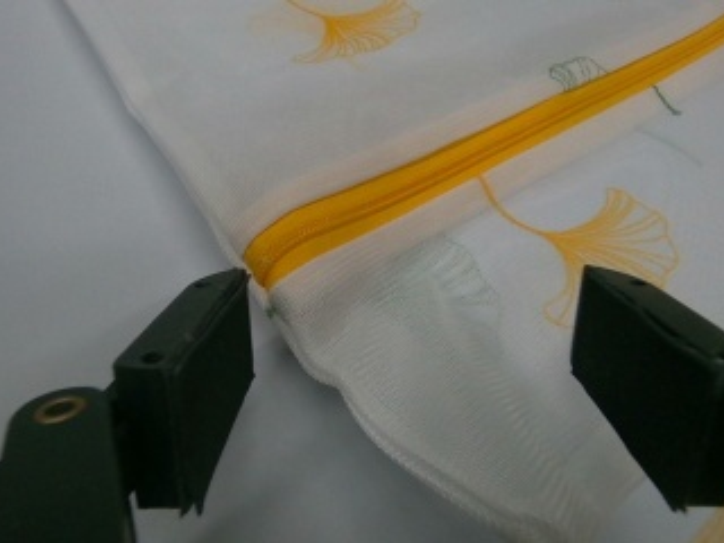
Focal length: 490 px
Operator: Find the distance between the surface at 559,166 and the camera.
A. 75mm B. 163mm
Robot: B
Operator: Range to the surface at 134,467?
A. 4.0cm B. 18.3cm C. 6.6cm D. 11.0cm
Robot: C
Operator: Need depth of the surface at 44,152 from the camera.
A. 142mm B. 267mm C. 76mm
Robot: A
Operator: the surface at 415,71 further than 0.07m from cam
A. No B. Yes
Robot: B
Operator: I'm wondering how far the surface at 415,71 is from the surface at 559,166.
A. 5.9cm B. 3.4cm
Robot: A
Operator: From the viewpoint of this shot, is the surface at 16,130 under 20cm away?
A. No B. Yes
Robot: B
